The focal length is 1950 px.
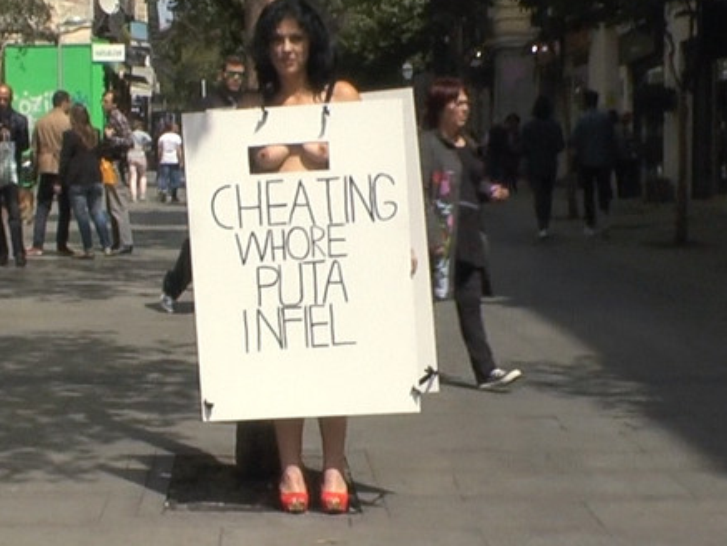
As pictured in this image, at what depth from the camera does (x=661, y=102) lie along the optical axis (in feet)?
114

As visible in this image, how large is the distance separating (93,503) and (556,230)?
19.0m

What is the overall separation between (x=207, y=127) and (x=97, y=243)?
15.0 m

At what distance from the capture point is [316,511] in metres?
7.24

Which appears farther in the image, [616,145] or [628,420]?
[616,145]

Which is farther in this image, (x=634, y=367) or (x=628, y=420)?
(x=634, y=367)

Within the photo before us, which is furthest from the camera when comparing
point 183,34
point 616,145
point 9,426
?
point 183,34

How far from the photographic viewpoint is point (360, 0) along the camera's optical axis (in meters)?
41.3

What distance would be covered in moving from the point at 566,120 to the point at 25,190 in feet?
86.0

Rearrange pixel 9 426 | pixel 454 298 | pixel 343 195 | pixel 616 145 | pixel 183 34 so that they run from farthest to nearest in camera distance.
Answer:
1. pixel 183 34
2. pixel 616 145
3. pixel 454 298
4. pixel 9 426
5. pixel 343 195

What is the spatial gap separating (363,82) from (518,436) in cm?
5179

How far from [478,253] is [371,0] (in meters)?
31.1

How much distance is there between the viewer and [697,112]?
3483 centimetres

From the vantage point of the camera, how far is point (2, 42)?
43876mm

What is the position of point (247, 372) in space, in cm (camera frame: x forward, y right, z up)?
(711, -43, -36)

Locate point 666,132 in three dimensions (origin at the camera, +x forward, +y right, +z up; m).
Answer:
(37.48, 5.76, 2.68)

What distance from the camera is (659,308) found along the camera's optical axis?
14.8 meters

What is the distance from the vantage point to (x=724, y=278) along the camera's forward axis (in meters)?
17.2

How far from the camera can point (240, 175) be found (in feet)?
23.3

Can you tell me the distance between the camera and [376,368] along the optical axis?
7.10 meters

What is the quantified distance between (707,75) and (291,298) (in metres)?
27.6

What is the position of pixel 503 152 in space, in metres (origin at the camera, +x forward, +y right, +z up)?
(31.80, 2.26, 1.96)
